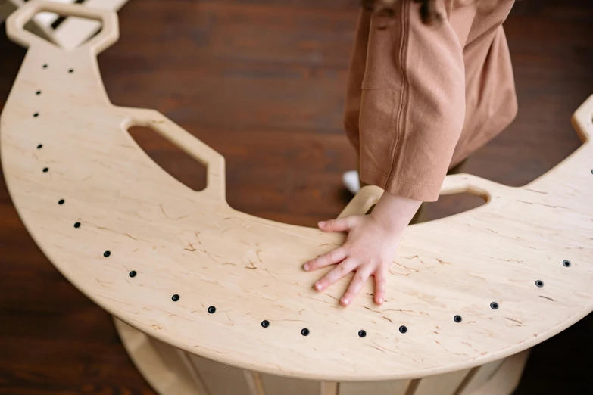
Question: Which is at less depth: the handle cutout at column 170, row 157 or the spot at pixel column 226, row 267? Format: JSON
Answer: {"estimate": "spot at pixel column 226, row 267"}

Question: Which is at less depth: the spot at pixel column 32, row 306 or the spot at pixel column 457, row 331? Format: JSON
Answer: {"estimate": "spot at pixel column 457, row 331"}

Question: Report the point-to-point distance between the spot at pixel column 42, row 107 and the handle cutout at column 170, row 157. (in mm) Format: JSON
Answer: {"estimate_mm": 296}

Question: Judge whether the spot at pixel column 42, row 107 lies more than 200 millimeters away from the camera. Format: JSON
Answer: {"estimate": true}

